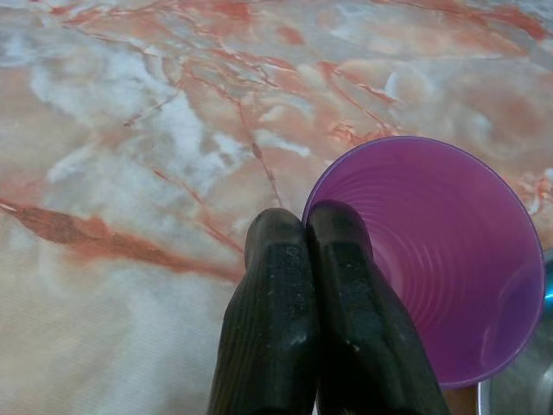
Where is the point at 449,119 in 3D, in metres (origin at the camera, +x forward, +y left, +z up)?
(0.264, -0.129, 0.067)

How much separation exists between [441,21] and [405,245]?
0.950 feet

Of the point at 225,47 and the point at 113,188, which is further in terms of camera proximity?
the point at 225,47

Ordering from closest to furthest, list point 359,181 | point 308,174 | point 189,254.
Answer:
1. point 359,181
2. point 189,254
3. point 308,174

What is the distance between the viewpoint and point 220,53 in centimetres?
26.6

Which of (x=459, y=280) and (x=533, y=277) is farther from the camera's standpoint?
(x=459, y=280)

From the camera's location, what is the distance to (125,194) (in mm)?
191

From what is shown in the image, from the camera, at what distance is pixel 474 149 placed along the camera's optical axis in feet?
0.825

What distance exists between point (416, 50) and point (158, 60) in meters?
0.216

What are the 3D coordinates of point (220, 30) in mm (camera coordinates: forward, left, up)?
(281, 47, 143)

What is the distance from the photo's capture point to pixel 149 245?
178mm

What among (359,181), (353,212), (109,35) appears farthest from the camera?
(109,35)

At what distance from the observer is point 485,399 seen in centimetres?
15.9

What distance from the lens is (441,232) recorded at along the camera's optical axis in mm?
142

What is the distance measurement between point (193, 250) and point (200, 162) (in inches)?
2.23

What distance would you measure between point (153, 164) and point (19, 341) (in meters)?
0.105

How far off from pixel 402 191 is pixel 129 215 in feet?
0.447

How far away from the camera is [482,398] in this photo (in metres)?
0.159

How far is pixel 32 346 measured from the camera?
0.147 meters

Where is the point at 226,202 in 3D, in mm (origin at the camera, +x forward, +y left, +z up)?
(198, 29, 3)

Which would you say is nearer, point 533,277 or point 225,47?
point 533,277

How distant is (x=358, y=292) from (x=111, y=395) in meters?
0.130

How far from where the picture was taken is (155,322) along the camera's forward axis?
0.159 meters
